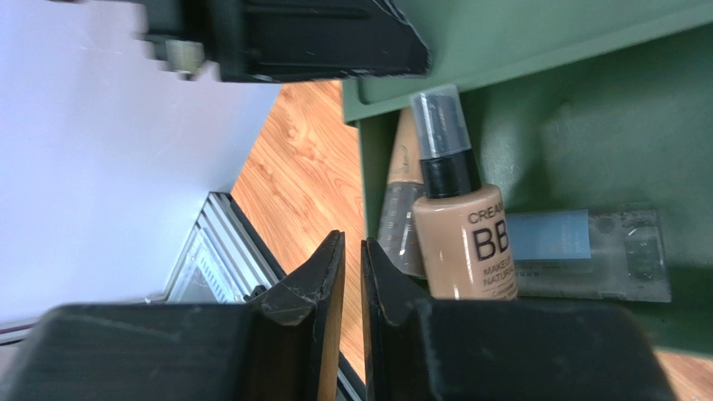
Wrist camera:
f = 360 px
what's the side-to-side gap from the fingers to the BB cream bottle
In meters, please. Leave out the unit. Use signs: + is left.
=> -0.045
If I wanted my jaws lined up with the blue label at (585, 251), how far would I slide sideways, in meters? Leave out the unit. Use signs: + is left.
=> -0.097
